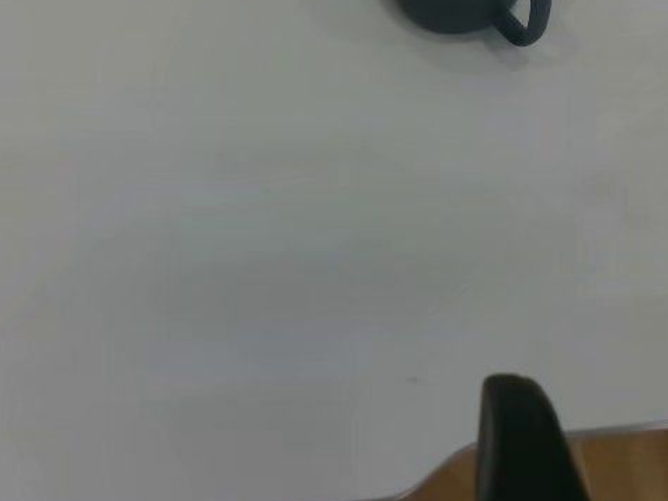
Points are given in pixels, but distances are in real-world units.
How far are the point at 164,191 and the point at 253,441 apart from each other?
162mm

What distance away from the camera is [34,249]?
499 mm

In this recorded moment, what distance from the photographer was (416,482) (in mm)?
449

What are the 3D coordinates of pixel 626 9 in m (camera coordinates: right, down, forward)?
(0.201, -0.167, 0.594)

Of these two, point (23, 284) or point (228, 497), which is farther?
point (23, 284)

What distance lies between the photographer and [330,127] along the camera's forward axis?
21.39 inches

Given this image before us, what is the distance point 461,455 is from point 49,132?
31.2cm

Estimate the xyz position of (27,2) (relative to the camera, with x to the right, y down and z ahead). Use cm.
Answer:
(-20.4, -16.6, 57.7)

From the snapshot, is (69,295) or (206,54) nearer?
(69,295)

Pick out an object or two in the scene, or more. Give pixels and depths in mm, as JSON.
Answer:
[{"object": "bench", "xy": [159, 312], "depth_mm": 485}]

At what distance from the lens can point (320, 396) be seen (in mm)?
467

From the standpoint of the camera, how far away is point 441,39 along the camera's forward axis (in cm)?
57.6

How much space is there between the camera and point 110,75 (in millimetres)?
554

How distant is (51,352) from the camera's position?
472 mm

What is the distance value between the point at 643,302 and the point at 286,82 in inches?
10.16

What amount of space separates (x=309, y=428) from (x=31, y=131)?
0.25 metres

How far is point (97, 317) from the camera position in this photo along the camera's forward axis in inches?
18.99

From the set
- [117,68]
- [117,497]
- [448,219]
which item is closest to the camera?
[117,497]
